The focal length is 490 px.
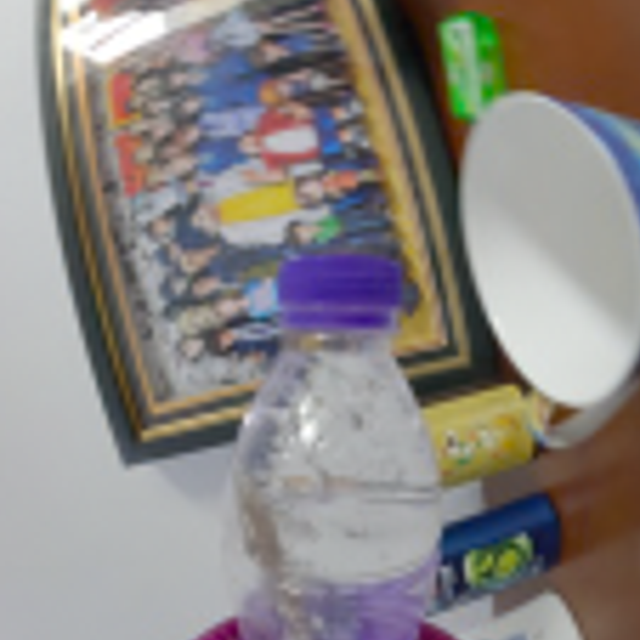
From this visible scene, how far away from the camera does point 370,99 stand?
1.307 feet

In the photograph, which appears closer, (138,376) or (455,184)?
(455,184)

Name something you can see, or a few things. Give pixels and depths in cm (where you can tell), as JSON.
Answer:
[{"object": "clear plastic water bottle", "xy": [336, 535]}, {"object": "framed group photograph", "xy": [257, 138], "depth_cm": 40.5}]

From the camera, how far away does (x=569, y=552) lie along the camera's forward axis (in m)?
0.33

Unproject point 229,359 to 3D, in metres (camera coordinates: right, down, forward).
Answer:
(-0.078, 0.033, 0.424)

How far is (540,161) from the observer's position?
0.439 feet

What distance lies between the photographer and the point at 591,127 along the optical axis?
0.336 ft

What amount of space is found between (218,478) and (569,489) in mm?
334

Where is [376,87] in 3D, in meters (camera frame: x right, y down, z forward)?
(0.047, -0.207, 0.398)

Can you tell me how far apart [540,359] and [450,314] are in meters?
0.25

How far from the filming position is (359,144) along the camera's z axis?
40.1cm

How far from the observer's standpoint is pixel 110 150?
416mm

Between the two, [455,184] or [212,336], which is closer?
[455,184]

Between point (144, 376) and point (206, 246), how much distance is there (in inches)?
5.03

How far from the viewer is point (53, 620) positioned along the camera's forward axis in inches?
18.12

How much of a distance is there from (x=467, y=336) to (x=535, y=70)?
22.5 centimetres

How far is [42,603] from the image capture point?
0.46m

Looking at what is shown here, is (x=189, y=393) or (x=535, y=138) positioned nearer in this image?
(x=535, y=138)
